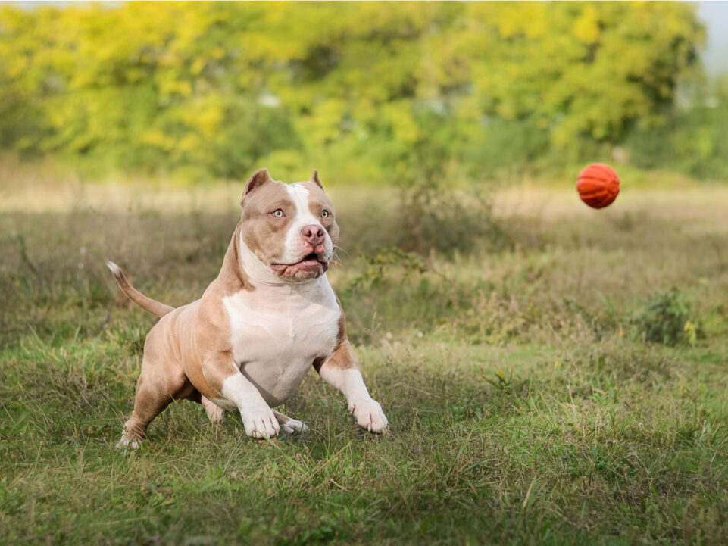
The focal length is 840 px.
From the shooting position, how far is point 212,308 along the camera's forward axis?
3.63 meters

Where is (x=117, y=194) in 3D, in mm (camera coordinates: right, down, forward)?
(-4497, -1434, 15251)

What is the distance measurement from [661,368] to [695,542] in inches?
97.6

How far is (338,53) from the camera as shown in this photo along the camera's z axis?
25.4 m

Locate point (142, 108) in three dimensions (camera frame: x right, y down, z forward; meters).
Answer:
(-6.61, -4.90, 24.96)

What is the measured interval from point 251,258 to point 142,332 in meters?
2.13

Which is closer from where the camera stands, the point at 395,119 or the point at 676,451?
the point at 676,451

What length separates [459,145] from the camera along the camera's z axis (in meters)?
25.3

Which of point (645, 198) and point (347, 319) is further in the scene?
point (645, 198)

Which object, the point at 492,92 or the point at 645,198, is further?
the point at 492,92

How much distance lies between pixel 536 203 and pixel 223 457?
10.5 meters

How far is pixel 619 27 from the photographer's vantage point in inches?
970

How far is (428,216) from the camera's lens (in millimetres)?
9164

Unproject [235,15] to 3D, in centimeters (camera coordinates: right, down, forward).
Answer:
(-366, -737, 2399)

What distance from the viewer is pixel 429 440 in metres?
3.75

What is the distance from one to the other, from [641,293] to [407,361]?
10.2 feet

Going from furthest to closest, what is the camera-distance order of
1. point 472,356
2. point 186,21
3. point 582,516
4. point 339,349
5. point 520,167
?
point 186,21
point 520,167
point 472,356
point 339,349
point 582,516

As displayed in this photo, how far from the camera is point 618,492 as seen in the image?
3343mm

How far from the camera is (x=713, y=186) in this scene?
70.9ft

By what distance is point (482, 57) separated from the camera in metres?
25.2

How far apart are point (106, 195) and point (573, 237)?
8.23 m

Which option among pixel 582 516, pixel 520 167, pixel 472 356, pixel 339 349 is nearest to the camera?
pixel 582 516

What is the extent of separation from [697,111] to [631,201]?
1237cm
